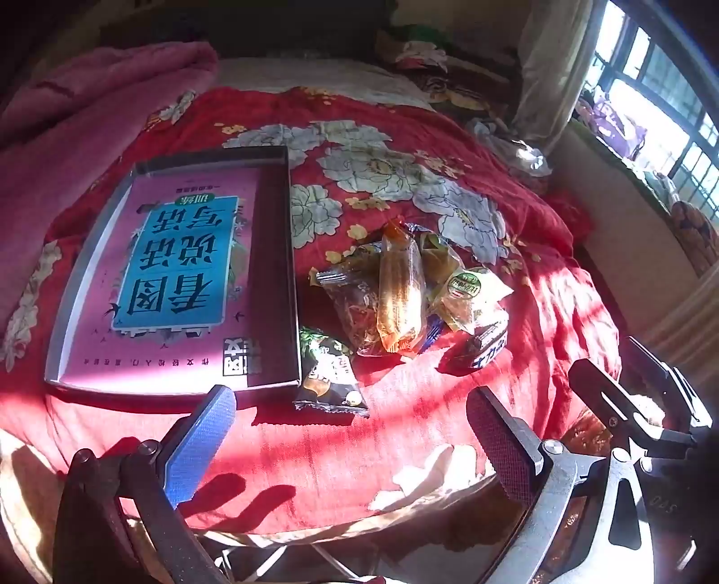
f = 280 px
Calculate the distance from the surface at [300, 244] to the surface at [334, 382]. 14.7 centimetres
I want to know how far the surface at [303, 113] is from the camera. 46.8 centimetres
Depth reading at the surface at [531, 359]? 22.7 centimetres
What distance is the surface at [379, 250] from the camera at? 23.2 centimetres
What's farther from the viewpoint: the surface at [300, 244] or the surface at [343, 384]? the surface at [300, 244]
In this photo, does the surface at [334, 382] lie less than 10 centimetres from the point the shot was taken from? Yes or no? no
